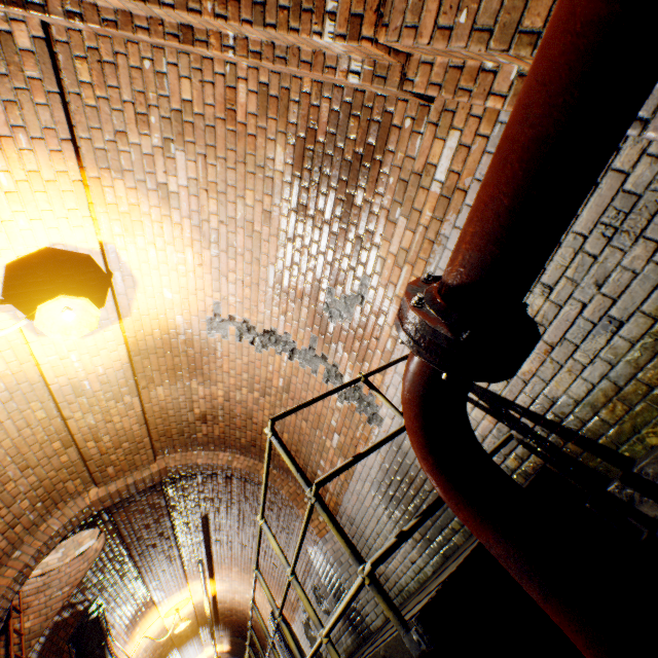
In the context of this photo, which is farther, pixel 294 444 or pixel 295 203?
pixel 294 444

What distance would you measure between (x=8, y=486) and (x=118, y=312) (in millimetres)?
2508

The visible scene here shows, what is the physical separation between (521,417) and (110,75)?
4.05 meters

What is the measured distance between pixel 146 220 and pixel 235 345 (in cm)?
181

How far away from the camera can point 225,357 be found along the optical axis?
14.9 ft

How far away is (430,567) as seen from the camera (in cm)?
350

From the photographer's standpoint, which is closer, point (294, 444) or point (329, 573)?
point (294, 444)

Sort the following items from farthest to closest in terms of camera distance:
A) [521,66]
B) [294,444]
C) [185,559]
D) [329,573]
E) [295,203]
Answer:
1. [185,559]
2. [329,573]
3. [294,444]
4. [295,203]
5. [521,66]

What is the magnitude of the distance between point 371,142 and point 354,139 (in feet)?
0.54

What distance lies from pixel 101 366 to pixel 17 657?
14.5 ft

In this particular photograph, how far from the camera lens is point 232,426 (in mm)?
5445

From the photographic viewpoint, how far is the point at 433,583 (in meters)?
2.15

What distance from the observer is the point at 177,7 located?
1964 mm

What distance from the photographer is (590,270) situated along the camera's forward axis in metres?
1.76

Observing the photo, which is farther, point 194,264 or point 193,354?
point 193,354

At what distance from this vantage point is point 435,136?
2.19 metres

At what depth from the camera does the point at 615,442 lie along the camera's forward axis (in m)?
1.88

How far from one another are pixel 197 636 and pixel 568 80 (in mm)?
18016

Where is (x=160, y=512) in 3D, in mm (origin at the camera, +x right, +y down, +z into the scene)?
(-3279, 3580, 6418)

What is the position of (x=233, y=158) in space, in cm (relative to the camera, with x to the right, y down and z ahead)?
(-88, -158, 305)

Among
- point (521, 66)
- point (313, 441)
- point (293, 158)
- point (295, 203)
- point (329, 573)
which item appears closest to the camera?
point (521, 66)

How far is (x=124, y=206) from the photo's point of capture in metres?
3.20

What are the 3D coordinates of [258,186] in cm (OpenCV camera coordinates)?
(-68, -137, 316)
